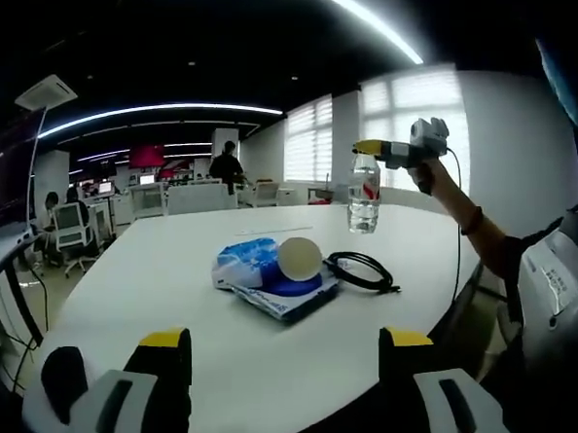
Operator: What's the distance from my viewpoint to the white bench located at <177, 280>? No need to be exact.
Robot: 34 cm
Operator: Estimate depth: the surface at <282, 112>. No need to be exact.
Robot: 448 cm
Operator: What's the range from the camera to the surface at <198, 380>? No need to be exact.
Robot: 14 cm
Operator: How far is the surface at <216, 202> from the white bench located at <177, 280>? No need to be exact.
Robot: 119 cm
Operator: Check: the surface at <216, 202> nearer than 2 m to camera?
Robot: yes
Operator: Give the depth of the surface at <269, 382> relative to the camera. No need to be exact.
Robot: 15 cm
